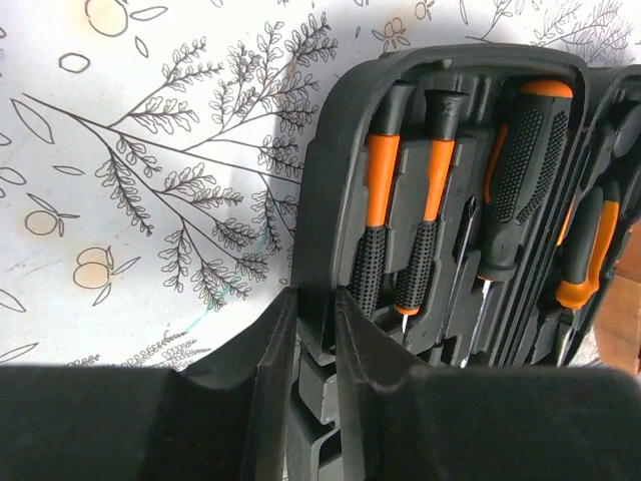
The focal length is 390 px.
**Which object has the greater depth, the spot at 528,145 or the spot at 457,59?**
The spot at 528,145.

**How far does the spot at 217,338 lie from the point of view of this shot?**
~0.149 m.

**Length of the straight line joining the spot at 281,259 and the spot at 457,59?**
~0.094 m.

**Determine whether the spot at 143,208 is located at a distance greater than 0.2 m from the camera. Write 1 for yes and 0 for no.**
0

